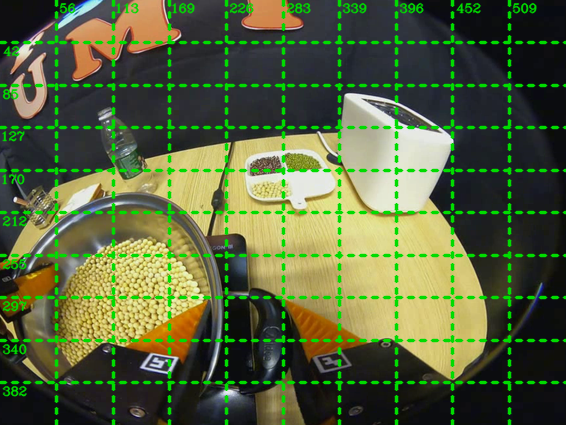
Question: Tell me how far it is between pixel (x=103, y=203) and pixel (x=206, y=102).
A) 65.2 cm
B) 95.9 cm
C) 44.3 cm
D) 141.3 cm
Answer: C) 44.3 cm

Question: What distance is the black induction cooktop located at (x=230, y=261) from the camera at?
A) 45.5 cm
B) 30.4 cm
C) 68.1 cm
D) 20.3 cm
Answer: D) 20.3 cm

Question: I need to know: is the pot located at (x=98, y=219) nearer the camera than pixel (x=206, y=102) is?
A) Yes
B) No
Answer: A) Yes

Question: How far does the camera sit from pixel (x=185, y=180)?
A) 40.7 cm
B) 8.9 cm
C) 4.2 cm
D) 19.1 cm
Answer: A) 40.7 cm

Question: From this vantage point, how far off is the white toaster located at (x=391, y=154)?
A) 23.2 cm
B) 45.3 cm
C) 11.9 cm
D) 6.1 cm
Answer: A) 23.2 cm

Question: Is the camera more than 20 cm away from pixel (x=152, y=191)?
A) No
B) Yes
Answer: B) Yes

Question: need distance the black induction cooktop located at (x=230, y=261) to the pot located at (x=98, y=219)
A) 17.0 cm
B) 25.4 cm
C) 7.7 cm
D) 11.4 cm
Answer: A) 17.0 cm

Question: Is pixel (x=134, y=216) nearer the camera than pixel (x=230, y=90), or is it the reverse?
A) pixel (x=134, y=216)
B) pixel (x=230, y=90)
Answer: A) pixel (x=134, y=216)

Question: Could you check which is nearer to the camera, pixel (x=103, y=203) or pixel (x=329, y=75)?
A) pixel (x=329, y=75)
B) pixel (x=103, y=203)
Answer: B) pixel (x=103, y=203)

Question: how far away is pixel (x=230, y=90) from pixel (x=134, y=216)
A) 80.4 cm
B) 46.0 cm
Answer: B) 46.0 cm

